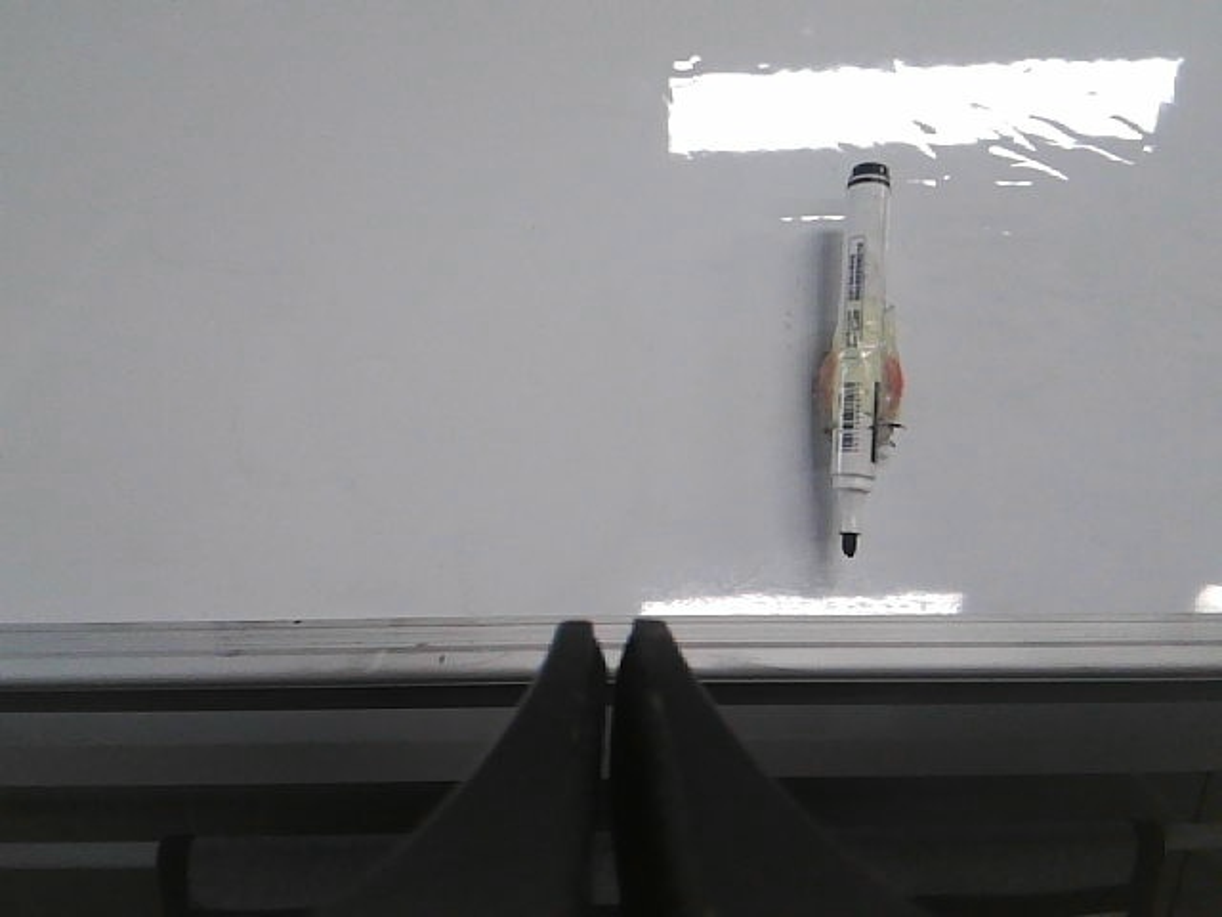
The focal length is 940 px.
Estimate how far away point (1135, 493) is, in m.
0.334
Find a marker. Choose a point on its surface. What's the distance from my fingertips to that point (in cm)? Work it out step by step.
Where the fingertips would meet: at (608, 688), depth ≈ 11.6 cm
Marker: at (860, 377), depth ≈ 31.6 cm
Ahead = object depth - fingertip depth = 31.6 - 11.6 = 20.0 cm
Right of the fingertips ≈ 8.4 cm
Down from the fingertips ≈ -4.7 cm
Total distance = √(ahead² + right² + down²) = √(20.0² + 8.4² + (-4.7)²) = 22.2 cm
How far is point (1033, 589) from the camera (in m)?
0.325
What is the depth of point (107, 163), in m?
0.361
